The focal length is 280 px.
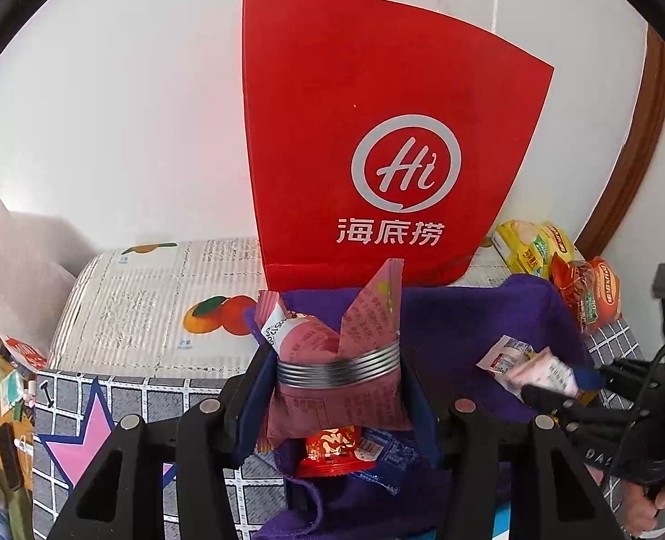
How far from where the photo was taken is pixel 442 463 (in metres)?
0.060

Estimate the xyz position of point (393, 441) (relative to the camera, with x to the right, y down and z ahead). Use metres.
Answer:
(0.045, 0.127, 0.178)

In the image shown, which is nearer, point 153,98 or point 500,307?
point 153,98

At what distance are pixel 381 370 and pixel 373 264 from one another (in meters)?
0.179

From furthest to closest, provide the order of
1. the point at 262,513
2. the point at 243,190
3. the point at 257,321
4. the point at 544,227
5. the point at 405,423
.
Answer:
1. the point at 544,227
2. the point at 243,190
3. the point at 262,513
4. the point at 257,321
5. the point at 405,423

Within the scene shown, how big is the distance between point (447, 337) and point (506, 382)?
7.8cm

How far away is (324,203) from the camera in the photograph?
0.210 m

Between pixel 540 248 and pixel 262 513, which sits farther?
pixel 540 248

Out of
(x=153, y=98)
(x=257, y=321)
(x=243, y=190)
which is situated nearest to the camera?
(x=257, y=321)

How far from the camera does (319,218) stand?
22.0 cm

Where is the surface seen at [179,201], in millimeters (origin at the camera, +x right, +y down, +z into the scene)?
(-184, -84, 299)

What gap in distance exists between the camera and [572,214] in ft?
1.393

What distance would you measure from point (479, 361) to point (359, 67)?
0.884ft

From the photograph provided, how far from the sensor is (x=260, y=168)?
0.180 metres

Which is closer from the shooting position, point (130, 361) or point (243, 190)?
point (130, 361)

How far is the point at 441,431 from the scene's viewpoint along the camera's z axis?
2.55 inches

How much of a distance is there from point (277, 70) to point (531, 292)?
34.0cm

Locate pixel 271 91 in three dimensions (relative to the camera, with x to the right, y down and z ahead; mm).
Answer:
(-36, -105, 139)

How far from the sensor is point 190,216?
0.316 metres

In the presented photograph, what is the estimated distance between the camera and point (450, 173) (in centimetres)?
19.4

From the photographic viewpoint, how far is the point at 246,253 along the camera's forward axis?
0.332 metres

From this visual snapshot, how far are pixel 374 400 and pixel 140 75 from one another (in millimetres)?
330

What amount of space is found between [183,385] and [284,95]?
23.6 cm
